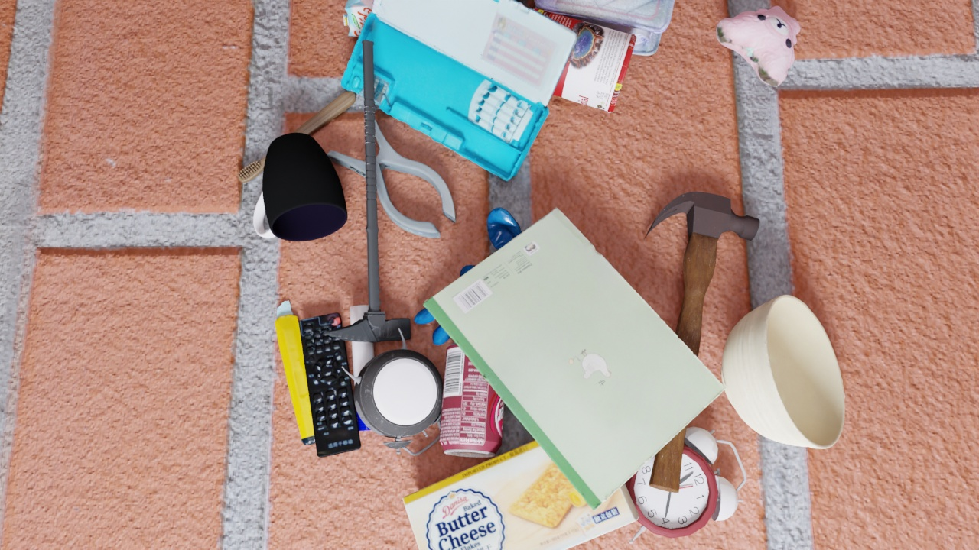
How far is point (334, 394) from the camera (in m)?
0.74
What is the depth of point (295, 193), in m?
0.73
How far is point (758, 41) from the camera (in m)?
0.78
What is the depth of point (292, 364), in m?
0.75
